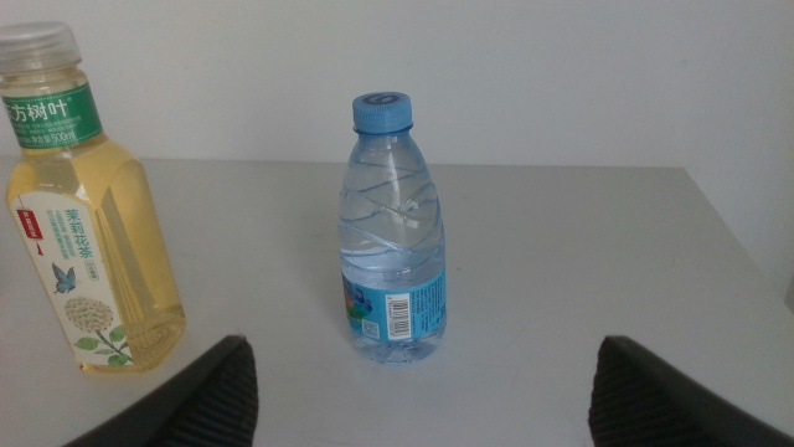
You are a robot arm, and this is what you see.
range to the tea bottle at <91, 217> from gripper tips: 248 millimeters.
